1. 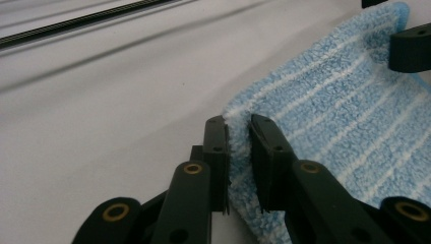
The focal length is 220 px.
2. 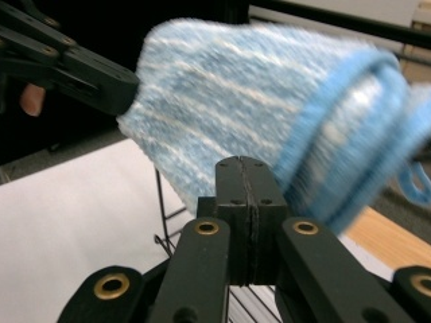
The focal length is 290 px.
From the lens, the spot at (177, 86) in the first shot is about 0.127 m away.
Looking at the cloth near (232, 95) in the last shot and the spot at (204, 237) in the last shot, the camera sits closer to the spot at (204, 237) in the last shot.
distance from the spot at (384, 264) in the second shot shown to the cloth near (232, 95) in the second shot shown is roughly 0.342 m
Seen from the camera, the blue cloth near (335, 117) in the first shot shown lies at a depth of 0.105 m.
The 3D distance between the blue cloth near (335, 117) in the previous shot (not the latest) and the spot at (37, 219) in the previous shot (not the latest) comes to 0.137 m.
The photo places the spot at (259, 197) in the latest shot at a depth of 0.082 m.
